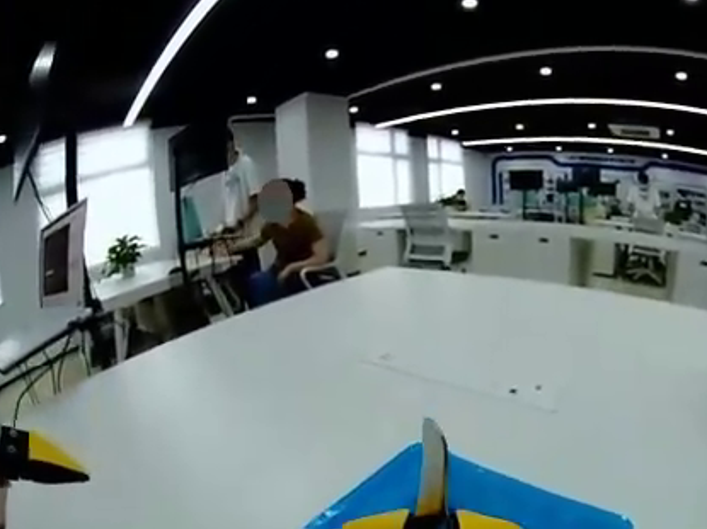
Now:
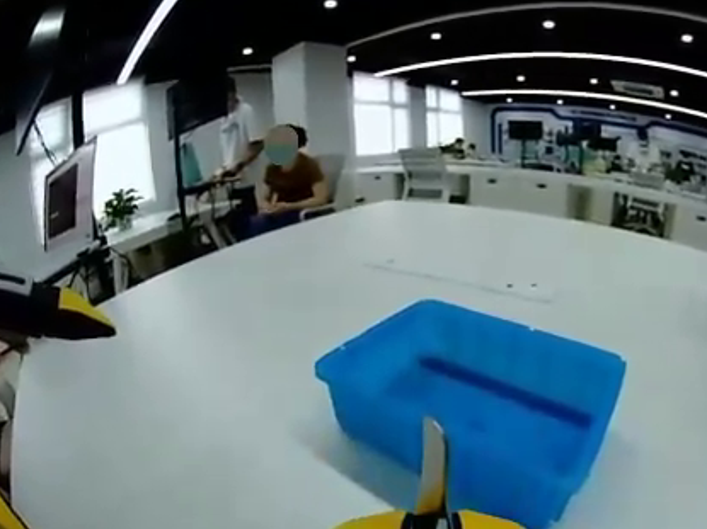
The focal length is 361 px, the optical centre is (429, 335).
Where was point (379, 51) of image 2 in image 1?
[380, 102]
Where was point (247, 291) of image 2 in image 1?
[241, 388]
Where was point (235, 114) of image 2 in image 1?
[236, 167]
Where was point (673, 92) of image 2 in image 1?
[669, 131]
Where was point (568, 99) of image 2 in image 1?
[566, 145]
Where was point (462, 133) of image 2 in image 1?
[463, 184]
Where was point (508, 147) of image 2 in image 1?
[509, 197]
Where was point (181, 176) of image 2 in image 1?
[182, 230]
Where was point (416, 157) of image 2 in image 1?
[418, 211]
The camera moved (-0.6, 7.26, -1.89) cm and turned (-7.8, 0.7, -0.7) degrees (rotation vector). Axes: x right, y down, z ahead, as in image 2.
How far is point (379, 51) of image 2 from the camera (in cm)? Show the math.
Same point in image 1: (380, 102)
Lens distortion: too large to triangulate
Estimated depth ≈ 352.4 cm
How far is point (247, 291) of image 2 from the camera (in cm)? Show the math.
Same point in image 1: (241, 388)
Lens distortion: too large to triangulate
Estimated depth ≈ 47.4 cm
